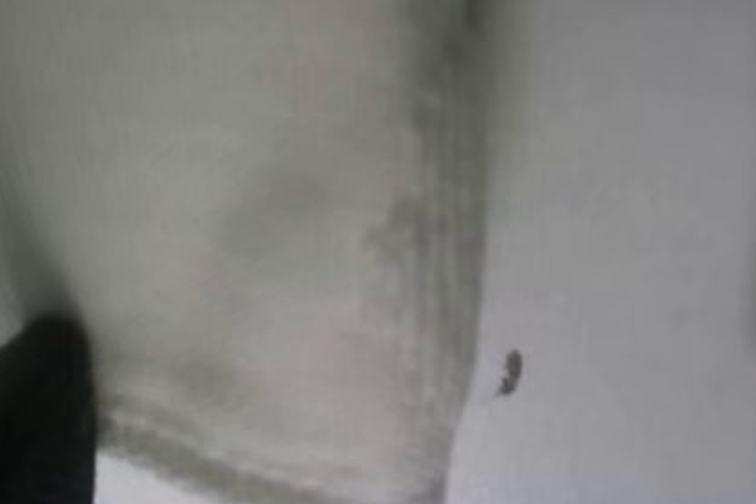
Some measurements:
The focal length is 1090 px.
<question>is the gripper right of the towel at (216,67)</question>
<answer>yes</answer>
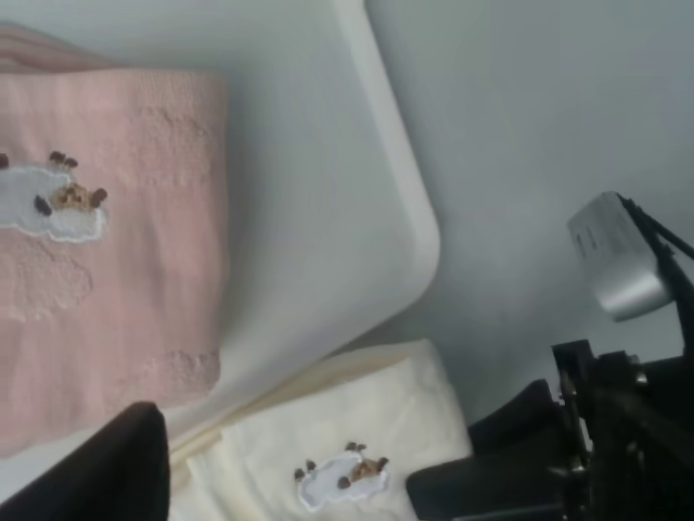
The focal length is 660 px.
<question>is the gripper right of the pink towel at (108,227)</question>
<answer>yes</answer>
